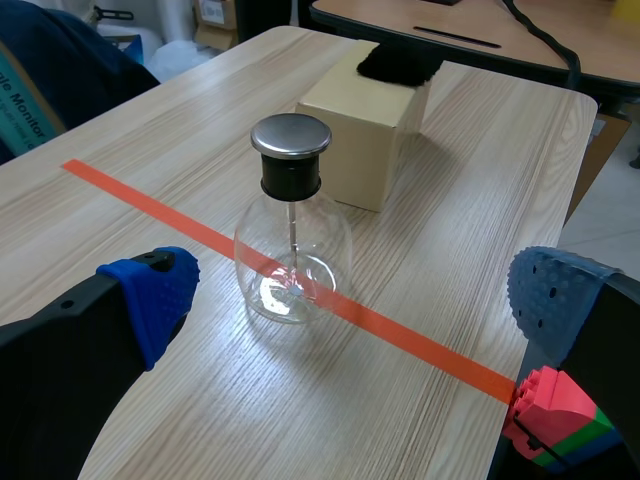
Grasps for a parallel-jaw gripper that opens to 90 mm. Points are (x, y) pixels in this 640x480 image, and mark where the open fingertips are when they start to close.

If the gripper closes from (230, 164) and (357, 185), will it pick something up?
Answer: Yes

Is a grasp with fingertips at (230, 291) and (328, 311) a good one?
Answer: No

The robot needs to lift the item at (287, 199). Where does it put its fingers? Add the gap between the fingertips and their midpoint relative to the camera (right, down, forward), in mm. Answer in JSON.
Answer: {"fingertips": [[239, 176], [341, 187]], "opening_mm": 67, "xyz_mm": [-21, -42, 252]}

